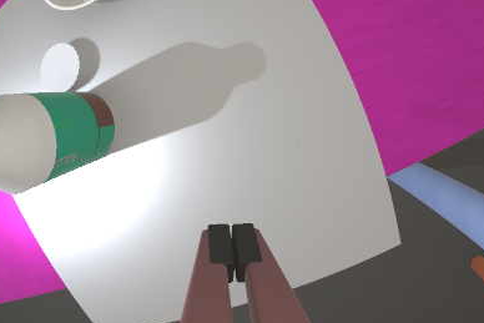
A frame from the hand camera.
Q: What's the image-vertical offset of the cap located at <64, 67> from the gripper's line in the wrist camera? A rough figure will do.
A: 4 centimetres up.
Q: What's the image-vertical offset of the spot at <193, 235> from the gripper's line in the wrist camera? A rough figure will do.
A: 11 centimetres down.
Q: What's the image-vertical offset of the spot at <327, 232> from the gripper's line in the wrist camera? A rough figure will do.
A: 10 centimetres down.
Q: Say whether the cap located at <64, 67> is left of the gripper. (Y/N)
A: Y.
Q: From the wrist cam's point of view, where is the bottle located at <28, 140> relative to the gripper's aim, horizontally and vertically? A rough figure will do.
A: 11 centimetres left, then 1 centimetre up.
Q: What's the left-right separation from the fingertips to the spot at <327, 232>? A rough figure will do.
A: 11 centimetres right.
